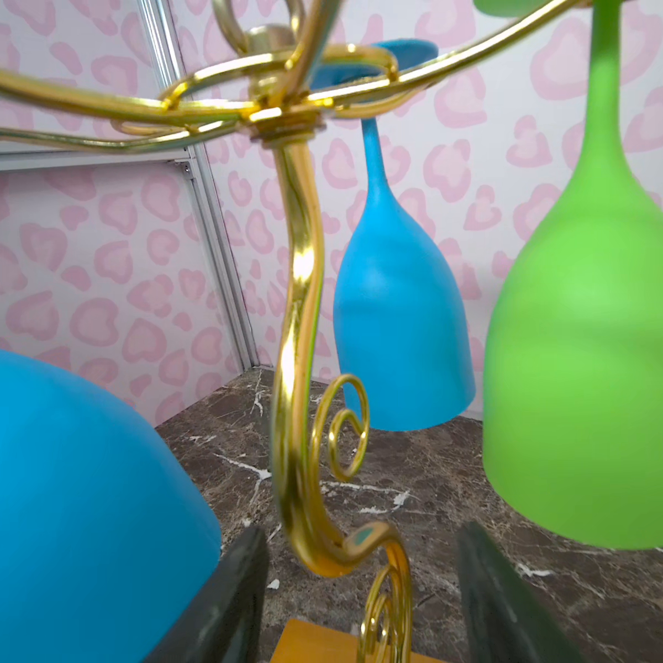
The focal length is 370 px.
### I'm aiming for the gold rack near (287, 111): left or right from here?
Left.

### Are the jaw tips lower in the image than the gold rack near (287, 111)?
Yes.

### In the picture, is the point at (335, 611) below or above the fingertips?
Below.

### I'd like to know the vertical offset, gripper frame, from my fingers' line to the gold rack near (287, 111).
9.2cm up.

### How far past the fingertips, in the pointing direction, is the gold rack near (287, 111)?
Roughly 3.6cm.

